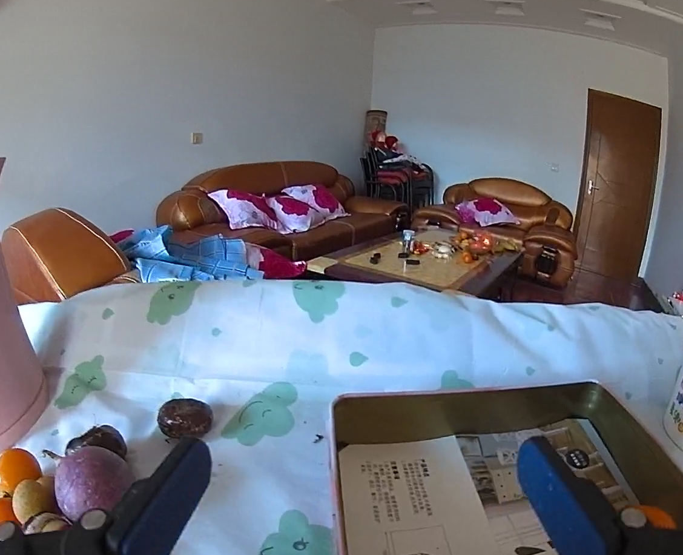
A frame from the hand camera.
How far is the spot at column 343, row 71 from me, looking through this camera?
3.9m
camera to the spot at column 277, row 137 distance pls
3.3m
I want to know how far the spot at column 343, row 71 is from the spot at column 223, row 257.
3.4m
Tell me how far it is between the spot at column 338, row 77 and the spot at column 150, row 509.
4.4m
